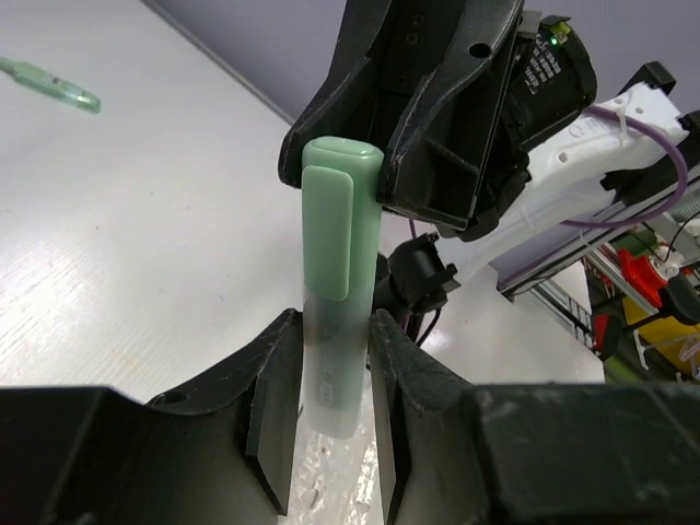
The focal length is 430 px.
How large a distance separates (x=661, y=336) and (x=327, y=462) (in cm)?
342.6

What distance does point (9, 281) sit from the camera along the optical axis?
369 mm

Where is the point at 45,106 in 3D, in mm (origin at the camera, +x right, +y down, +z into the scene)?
(-346, -182, 476)

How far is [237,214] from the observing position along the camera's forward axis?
56.4cm

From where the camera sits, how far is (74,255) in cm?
41.3

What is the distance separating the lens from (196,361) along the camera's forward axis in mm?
432

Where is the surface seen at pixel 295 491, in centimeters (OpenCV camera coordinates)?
(-5.8, 22.4, 42.7)

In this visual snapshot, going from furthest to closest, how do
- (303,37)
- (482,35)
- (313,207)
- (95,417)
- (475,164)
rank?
(303,37), (475,164), (482,35), (313,207), (95,417)

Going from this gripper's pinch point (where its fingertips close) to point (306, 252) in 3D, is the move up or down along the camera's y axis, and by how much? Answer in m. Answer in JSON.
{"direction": "up", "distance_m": 0.021}

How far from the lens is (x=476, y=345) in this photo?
732 millimetres

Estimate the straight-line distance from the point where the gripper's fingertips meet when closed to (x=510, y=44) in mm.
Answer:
120

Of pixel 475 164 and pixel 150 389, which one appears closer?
pixel 475 164

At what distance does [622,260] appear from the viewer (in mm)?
1497

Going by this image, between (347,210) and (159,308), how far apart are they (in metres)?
0.385

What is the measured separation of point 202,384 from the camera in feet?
0.265

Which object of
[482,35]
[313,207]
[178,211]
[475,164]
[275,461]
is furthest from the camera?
[178,211]

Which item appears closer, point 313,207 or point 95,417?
point 95,417

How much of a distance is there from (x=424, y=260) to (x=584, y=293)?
837 mm

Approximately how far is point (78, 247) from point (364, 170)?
0.417m

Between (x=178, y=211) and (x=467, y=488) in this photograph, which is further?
(x=178, y=211)

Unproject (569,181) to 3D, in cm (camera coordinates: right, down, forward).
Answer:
(18.5, -7.5, 36.4)

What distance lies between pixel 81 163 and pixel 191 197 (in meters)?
0.121

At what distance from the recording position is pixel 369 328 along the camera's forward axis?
0.433 ft

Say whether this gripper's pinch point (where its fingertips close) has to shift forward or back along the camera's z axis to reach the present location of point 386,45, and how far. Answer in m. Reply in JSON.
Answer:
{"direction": "forward", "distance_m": 0.019}

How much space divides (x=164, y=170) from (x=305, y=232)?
0.479 metres

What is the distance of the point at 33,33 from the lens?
0.517 metres

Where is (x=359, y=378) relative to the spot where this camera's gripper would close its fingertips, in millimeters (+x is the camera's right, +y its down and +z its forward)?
(8, 23, 3)
